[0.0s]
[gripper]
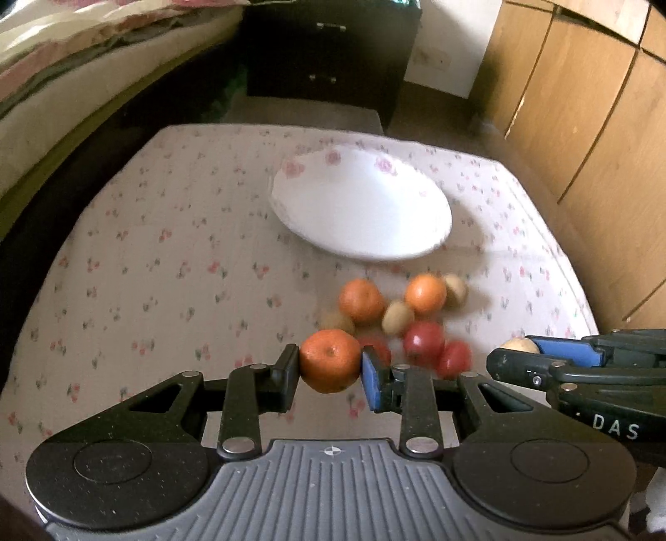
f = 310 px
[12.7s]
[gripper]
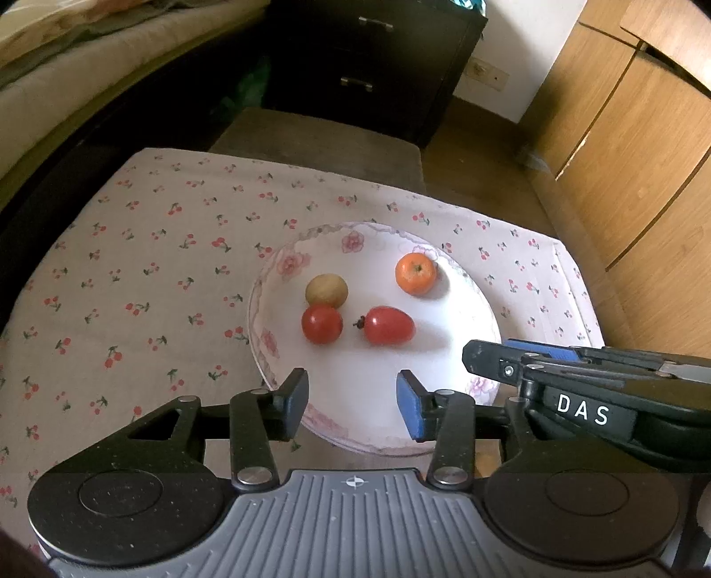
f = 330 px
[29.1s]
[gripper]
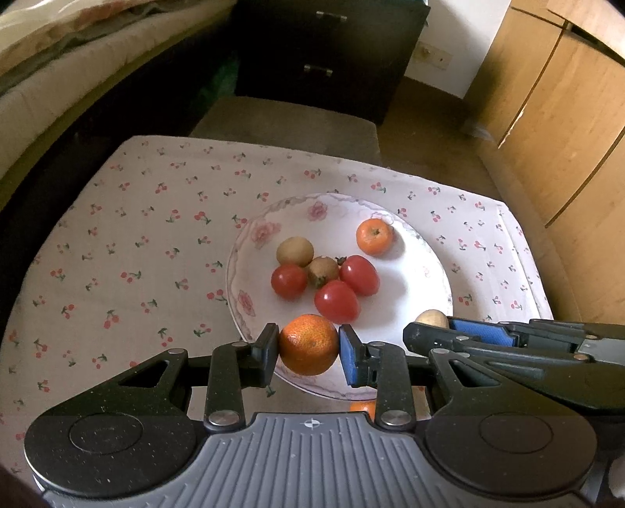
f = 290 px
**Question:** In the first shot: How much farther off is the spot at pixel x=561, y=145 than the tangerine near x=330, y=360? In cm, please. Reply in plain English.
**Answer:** With the tangerine near x=330, y=360 set to zero depth, the spot at pixel x=561, y=145 sits at 57.1 cm.

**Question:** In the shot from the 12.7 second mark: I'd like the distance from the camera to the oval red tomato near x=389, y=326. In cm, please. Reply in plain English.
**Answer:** In camera coordinates, the oval red tomato near x=389, y=326 has a depth of 22.8 cm.

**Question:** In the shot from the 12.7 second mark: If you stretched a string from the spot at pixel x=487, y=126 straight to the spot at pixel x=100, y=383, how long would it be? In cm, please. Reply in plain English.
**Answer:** Straight-line distance, the spot at pixel x=487, y=126 to the spot at pixel x=100, y=383: 150.6 cm.

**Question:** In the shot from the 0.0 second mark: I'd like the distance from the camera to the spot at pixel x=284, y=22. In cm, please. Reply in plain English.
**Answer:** The camera is separated from the spot at pixel x=284, y=22 by 74.2 cm.

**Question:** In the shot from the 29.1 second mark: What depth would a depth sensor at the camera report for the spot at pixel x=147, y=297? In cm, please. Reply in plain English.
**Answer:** The depth of the spot at pixel x=147, y=297 is 21.2 cm.

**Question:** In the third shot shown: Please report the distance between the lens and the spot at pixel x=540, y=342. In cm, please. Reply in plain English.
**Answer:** In camera coordinates, the spot at pixel x=540, y=342 has a depth of 12.9 cm.

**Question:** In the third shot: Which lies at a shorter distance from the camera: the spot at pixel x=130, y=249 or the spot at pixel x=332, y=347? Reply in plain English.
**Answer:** Of the spot at pixel x=130, y=249 and the spot at pixel x=332, y=347, the one in front from the camera's view is the spot at pixel x=332, y=347.

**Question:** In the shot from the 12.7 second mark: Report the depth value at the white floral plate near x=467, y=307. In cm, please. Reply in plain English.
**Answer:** Judging by eye, the white floral plate near x=467, y=307 is 26.5 cm from the camera.

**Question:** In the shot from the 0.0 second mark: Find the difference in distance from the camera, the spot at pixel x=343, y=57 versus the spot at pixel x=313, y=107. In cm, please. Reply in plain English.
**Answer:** Behind the spot at pixel x=313, y=107, at a greater camera distance, sits the spot at pixel x=343, y=57, by 32.9 cm.

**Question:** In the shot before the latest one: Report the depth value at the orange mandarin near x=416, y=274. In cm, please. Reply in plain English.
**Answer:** The camera is separated from the orange mandarin near x=416, y=274 by 25.9 cm.

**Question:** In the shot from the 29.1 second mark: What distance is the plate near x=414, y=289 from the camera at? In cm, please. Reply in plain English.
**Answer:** The camera's distance to the plate near x=414, y=289 comes out to 25.5 cm.

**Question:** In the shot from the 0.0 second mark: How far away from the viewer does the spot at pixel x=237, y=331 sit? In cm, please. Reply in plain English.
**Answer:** The spot at pixel x=237, y=331 is at a depth of 22.0 cm.

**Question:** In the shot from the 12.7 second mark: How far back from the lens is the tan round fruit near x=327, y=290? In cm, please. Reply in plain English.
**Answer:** From the lens, the tan round fruit near x=327, y=290 is about 23.3 cm away.

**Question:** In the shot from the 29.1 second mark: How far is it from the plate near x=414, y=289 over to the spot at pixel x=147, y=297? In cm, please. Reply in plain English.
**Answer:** The distance of the plate near x=414, y=289 from the spot at pixel x=147, y=297 is about 23.3 cm.

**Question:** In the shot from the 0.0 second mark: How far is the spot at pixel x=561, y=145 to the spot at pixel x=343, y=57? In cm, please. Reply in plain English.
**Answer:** The segment joining the spot at pixel x=561, y=145 and the spot at pixel x=343, y=57 has a length of 76.9 cm.

